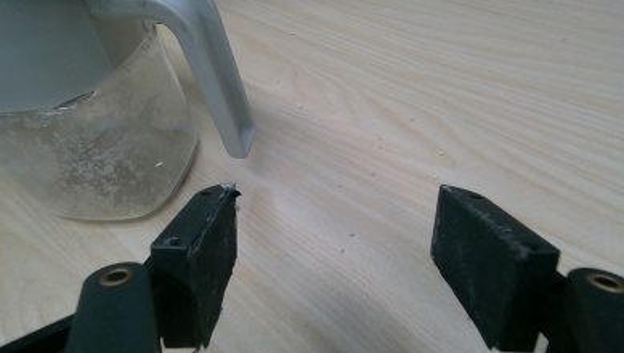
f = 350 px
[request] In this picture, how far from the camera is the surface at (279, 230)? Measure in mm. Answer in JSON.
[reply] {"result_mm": 153}
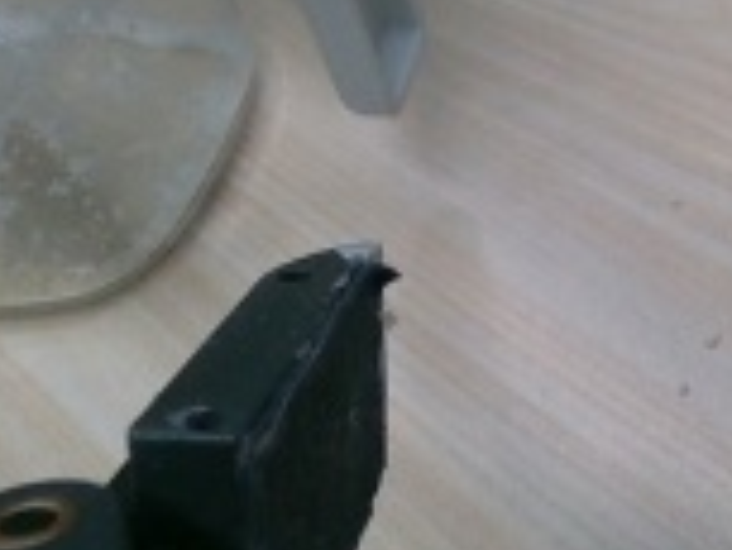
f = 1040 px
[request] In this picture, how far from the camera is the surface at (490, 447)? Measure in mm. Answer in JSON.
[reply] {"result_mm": 143}
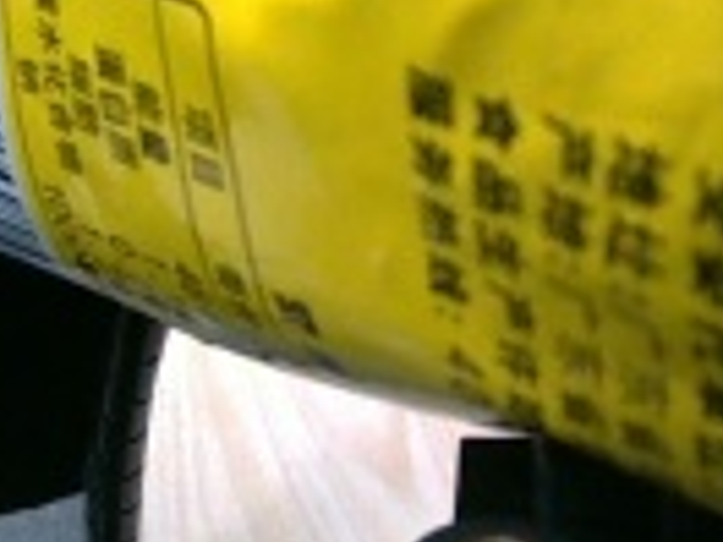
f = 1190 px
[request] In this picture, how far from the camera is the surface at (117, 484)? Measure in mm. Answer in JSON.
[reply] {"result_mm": 267}
